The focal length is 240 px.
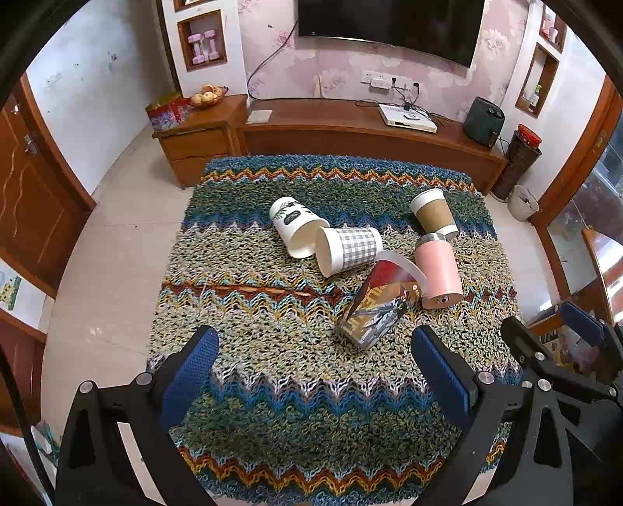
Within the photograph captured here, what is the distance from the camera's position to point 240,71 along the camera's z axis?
3.430 feet

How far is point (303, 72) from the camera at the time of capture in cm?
115.5

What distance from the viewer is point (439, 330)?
0.32m

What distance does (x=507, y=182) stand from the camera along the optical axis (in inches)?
49.11

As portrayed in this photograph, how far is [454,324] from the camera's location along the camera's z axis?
0.32 meters

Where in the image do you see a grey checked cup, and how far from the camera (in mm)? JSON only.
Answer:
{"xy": [351, 249], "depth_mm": 316}

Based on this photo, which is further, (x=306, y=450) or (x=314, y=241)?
(x=314, y=241)

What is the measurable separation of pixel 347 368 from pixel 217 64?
5.231 ft

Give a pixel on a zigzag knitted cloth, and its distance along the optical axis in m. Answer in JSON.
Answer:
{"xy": [273, 389], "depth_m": 0.280}

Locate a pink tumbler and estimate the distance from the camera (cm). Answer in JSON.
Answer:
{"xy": [438, 271], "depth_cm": 30.1}

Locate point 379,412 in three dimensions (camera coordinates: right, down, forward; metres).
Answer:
(0.088, 0.202, 0.262)

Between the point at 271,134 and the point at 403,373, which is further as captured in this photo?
the point at 271,134

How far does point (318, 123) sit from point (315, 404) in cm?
125.7

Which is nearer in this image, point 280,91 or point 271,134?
point 271,134

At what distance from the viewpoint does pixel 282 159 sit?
0.50m

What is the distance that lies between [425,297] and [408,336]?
2.45 inches

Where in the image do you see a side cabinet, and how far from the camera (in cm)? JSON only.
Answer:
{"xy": [195, 144], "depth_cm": 108.7}

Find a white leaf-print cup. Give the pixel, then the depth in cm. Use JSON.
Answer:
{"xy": [295, 227], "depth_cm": 32.5}

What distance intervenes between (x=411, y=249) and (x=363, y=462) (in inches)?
13.48

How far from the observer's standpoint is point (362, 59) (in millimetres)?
1042

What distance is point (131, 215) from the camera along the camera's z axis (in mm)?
1288

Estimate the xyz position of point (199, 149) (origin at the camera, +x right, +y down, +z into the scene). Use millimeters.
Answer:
(-626, -612, 1120)

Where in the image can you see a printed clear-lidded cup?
(376, 308)
